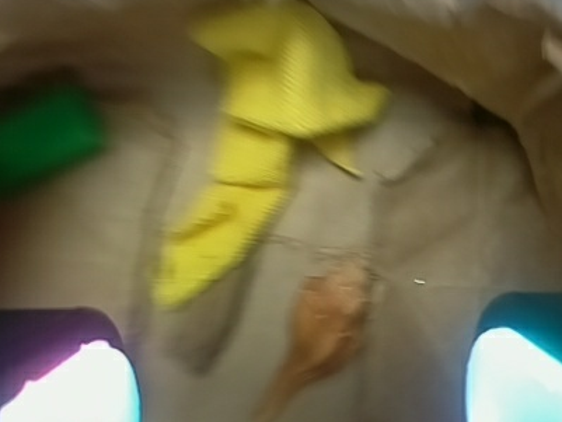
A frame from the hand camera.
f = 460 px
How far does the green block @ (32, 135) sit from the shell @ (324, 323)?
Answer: about 15.0 cm
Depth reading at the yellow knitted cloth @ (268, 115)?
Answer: about 18.1 cm
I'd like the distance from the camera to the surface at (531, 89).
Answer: about 14.0 cm
